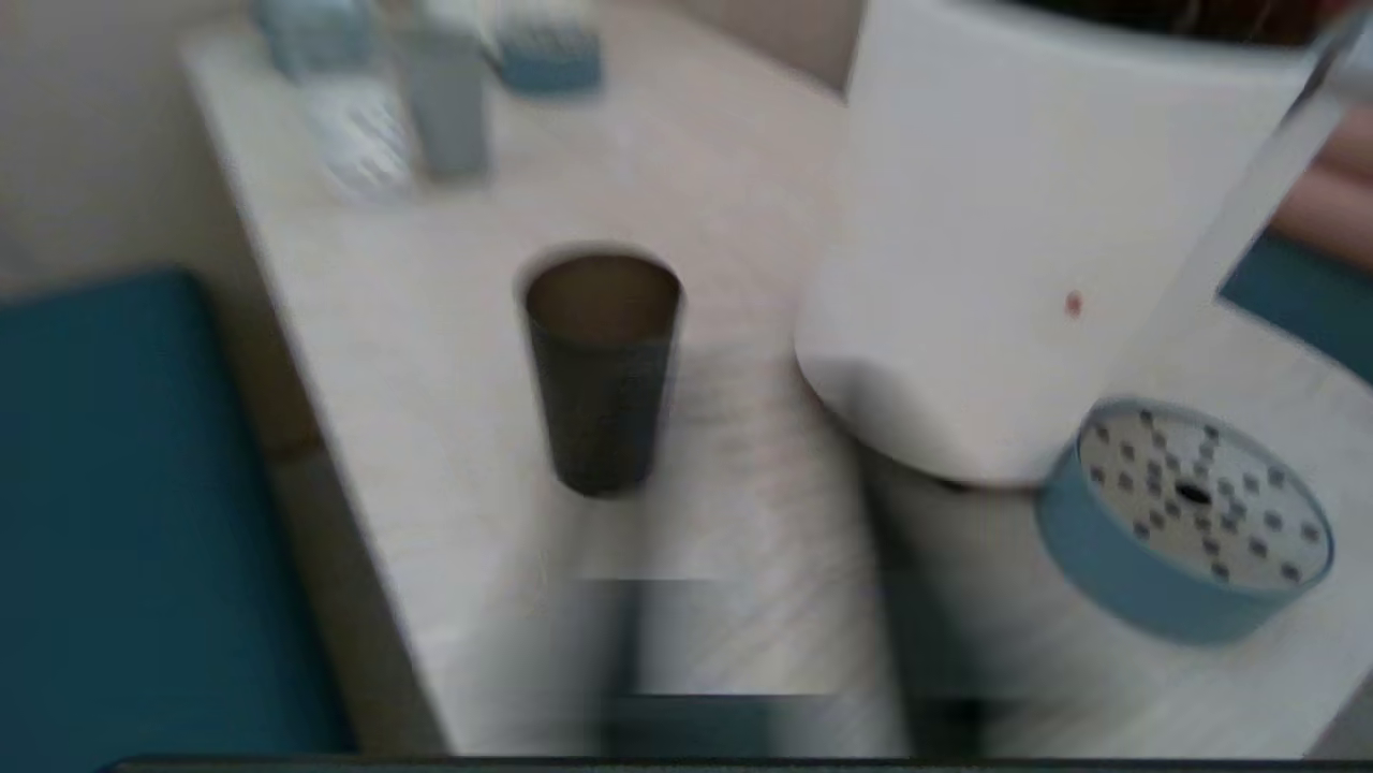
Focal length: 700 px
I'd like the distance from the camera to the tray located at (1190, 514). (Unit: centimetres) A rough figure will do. around 35 centimetres
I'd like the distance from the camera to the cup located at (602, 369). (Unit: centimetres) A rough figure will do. around 31 centimetres
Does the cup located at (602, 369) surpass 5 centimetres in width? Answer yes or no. yes
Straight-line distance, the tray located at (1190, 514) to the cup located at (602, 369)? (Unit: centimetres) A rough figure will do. around 30 centimetres
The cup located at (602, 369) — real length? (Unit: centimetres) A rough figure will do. around 13 centimetres
